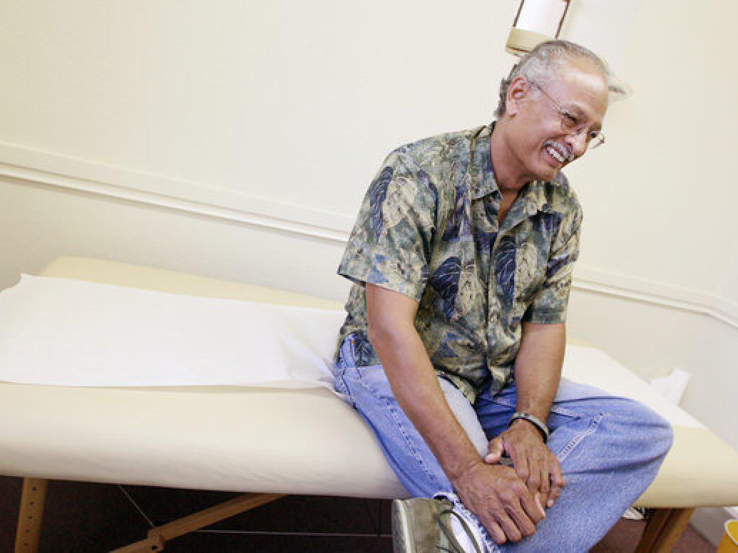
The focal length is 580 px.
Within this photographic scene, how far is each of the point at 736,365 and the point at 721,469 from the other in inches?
42.2

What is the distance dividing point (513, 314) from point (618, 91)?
110 cm

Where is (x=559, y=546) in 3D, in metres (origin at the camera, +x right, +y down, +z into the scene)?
(0.36, 0.52, 1.12)

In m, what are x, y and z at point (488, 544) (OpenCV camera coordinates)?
(0.22, 0.49, 1.06)

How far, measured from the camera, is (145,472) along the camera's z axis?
3.70ft

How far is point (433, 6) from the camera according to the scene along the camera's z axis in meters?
1.91

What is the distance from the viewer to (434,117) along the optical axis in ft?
6.61

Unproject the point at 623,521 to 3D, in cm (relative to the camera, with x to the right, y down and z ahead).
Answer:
(95, 92, 219)

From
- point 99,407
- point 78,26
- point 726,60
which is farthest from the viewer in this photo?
point 726,60

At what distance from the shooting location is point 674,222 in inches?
97.6

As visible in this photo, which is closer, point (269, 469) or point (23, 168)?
point (269, 469)

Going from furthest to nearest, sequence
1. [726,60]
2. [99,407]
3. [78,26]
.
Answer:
[726,60] > [78,26] > [99,407]

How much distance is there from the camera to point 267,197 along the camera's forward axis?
6.43 feet

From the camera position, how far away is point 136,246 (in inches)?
74.4

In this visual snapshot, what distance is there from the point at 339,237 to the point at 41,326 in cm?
100

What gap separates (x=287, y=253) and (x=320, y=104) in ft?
1.71

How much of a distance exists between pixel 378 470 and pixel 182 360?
0.54 meters

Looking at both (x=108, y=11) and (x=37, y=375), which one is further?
(x=108, y=11)

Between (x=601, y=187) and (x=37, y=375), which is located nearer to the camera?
(x=37, y=375)

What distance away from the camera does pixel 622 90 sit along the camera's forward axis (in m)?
2.04

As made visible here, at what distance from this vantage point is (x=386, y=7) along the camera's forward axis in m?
1.87

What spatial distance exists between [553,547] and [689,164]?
1.89 m

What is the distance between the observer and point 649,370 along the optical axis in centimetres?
268
